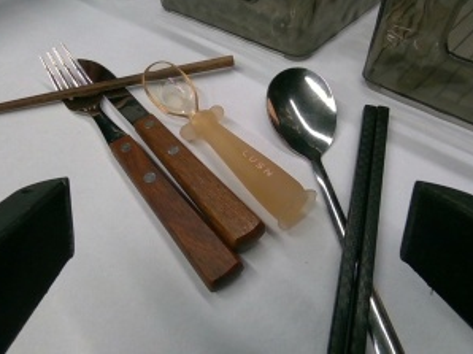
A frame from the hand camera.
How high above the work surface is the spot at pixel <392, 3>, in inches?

1.9

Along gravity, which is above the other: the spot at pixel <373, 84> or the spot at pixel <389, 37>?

spot at pixel <389, 37>

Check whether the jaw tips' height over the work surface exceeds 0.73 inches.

yep

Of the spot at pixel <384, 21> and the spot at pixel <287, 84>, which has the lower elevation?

spot at pixel <287, 84>

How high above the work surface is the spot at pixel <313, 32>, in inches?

0.7

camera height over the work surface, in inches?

5.3

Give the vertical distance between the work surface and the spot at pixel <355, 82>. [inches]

0.0

